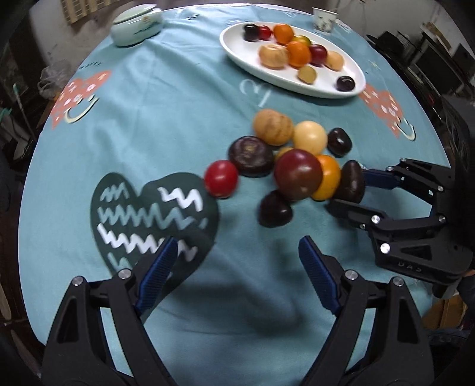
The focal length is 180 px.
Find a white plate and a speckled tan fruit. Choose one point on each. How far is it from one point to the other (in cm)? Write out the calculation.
White plate: pixel (241, 51), depth: about 23.8 cm
Speckled tan fruit: pixel (272, 126), depth: about 15.9 cm
Gap across the image: about 16.9 cm
Depth gap = 23.8 - 15.9 = 7.9 cm
Straight-line distance = sqrt(gap across the image^2 + depth gap^2) = sqrt(16.9^2 + 7.9^2) = 18.7 cm
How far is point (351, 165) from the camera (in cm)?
14.2
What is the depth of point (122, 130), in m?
0.18
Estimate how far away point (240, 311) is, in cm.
12.7
